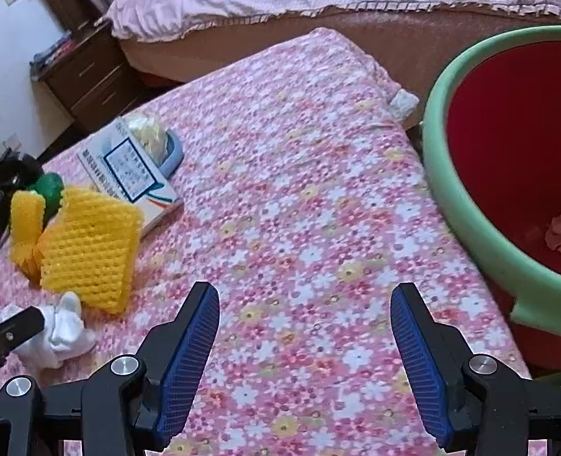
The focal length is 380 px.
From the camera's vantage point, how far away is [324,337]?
0.188 meters

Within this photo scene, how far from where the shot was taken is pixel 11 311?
0.229 metres

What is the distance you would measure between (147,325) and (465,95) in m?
0.270

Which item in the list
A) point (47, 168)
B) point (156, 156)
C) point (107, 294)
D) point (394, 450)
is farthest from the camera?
point (47, 168)

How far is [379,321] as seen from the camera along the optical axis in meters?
0.181

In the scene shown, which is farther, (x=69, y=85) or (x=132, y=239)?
(x=69, y=85)

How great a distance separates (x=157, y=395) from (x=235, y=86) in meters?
0.371

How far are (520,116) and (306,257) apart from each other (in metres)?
0.229

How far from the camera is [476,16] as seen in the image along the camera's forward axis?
51.3 cm

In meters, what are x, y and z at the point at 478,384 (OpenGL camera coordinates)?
(0.040, -0.034, -0.067)

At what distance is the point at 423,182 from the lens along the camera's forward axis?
0.222 m

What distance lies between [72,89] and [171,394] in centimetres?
188.4

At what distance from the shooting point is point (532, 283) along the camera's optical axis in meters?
0.152

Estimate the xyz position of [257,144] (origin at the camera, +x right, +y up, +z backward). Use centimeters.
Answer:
(-1.9, 6.7, -30.5)

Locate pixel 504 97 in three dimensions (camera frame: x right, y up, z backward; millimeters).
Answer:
(182, 104, -260)

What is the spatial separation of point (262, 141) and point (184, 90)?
0.196 meters

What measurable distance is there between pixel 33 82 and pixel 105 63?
1.634 ft

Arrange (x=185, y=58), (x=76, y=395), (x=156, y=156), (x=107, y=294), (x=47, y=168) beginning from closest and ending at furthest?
(x=76, y=395), (x=107, y=294), (x=156, y=156), (x=47, y=168), (x=185, y=58)

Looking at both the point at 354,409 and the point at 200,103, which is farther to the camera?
the point at 200,103

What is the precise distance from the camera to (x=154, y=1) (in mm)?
1346

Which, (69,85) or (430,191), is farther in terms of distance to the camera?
(69,85)

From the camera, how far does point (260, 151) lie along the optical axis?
0.299 meters

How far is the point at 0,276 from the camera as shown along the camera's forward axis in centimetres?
36.5
